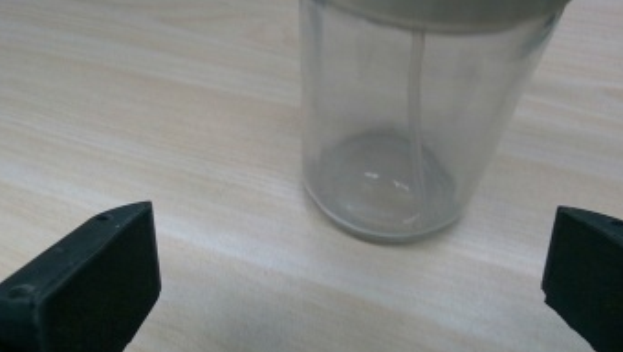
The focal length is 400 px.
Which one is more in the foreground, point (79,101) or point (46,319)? point (46,319)
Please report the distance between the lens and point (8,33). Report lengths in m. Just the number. 0.229
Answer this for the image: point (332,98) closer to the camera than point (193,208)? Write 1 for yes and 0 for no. 1
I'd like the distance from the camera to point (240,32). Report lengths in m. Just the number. 0.232
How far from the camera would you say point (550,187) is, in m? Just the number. 0.151
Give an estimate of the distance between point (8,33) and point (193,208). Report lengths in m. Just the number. 0.183
